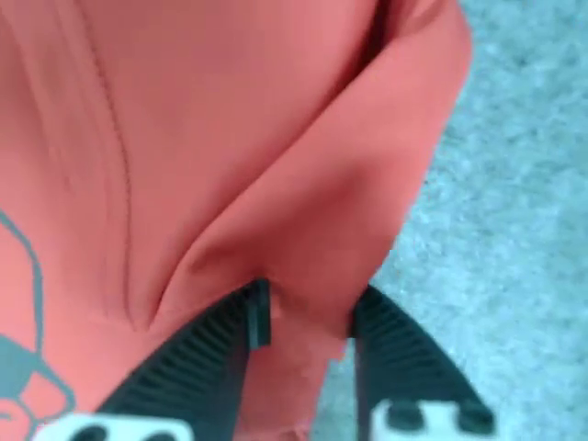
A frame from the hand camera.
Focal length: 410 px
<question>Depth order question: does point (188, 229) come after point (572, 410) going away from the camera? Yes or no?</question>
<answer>No.</answer>
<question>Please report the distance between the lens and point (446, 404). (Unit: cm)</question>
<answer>Roughly 7.9 cm from the viewpoint.</answer>
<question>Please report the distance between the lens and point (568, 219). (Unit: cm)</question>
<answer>Somewhere near 12.2 cm.</answer>
